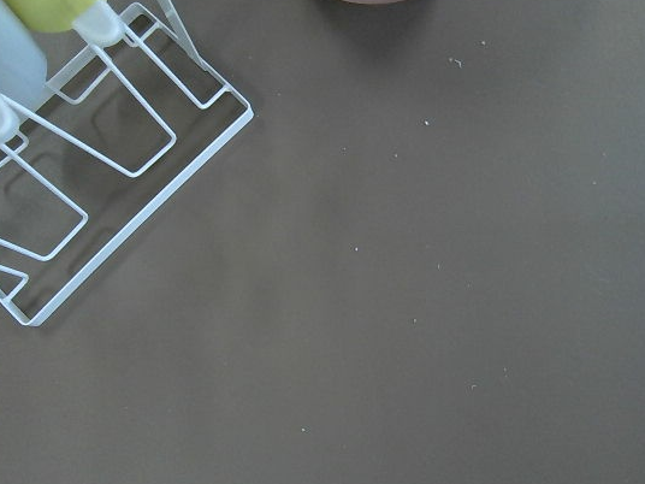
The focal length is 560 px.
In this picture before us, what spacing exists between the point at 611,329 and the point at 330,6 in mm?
322

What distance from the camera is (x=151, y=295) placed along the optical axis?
0.41 m

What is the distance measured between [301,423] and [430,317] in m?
0.12

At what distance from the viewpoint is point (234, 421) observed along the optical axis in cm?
38.8

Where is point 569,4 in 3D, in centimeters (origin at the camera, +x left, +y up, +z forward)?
(-19.4, 18.6, 43.9)

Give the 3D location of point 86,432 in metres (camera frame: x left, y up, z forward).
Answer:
(0.166, -0.134, 0.391)

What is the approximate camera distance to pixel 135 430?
1.279ft

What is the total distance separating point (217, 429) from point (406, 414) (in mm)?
132

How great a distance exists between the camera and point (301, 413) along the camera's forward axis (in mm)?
387

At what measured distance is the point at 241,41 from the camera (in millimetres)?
445

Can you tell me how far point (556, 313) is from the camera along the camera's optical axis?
393 millimetres

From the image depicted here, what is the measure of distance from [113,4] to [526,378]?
16.81 inches

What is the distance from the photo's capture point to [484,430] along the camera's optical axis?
1.244 feet

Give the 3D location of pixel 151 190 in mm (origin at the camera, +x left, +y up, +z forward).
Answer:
(129, 38, 424)

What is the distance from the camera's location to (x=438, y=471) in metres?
0.38

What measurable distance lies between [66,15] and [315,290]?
23.8 centimetres

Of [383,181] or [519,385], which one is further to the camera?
[383,181]

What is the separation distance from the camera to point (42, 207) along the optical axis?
16.73 inches

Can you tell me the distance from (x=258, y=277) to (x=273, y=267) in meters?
0.01

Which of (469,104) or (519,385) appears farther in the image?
(469,104)
